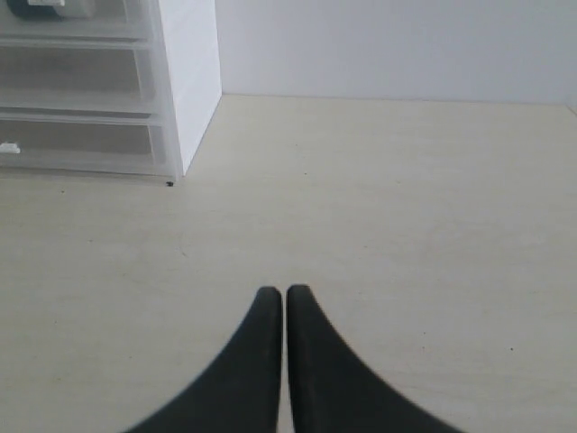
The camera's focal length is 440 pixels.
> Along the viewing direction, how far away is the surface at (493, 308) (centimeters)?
34.7cm
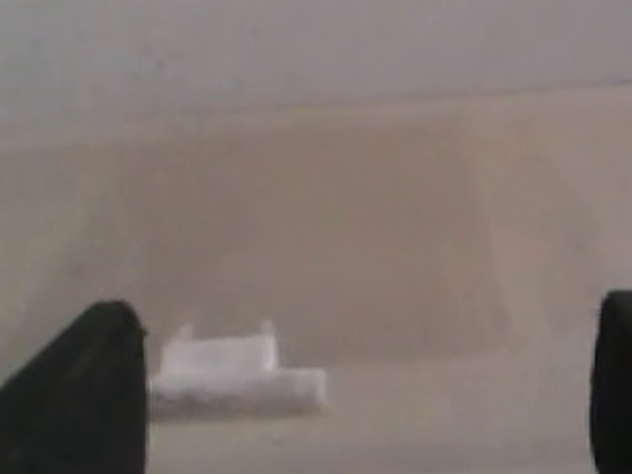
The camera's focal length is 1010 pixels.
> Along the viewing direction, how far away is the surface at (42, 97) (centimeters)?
12.6cm
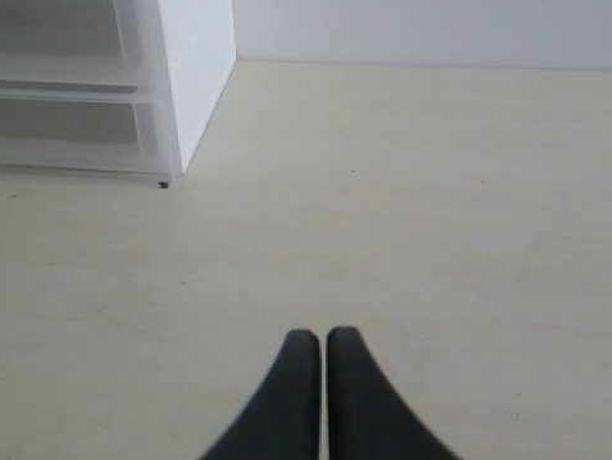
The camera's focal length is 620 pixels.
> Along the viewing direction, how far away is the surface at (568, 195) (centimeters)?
47.2cm
